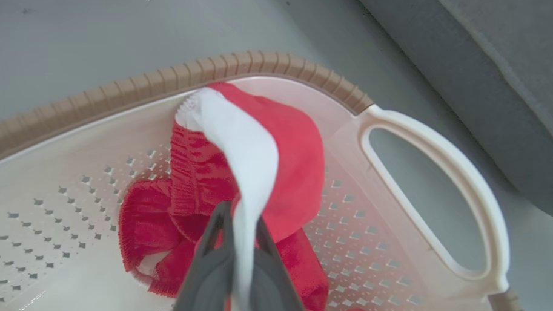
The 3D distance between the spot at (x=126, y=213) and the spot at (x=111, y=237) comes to 0.048 meters.
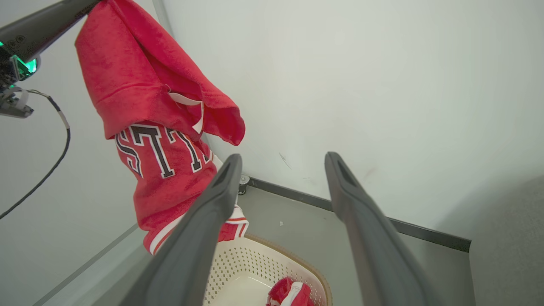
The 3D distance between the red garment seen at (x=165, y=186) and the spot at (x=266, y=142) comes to 0.498 meters.
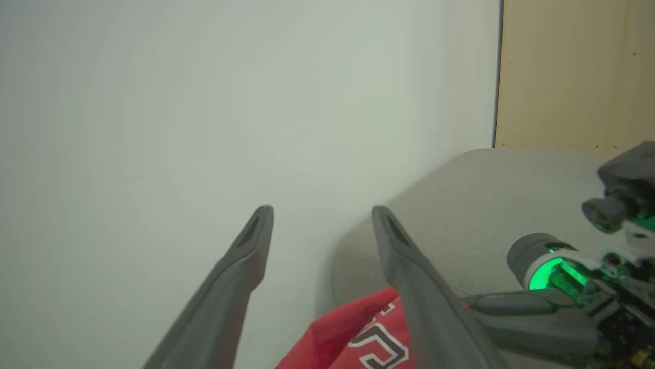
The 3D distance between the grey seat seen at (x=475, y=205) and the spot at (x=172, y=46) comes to 0.791 meters.
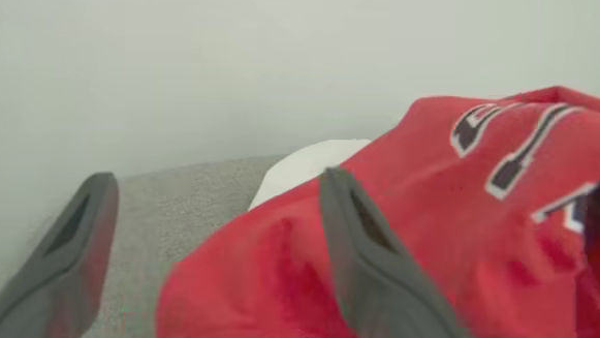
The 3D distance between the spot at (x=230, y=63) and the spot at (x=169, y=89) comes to 0.044 meters.
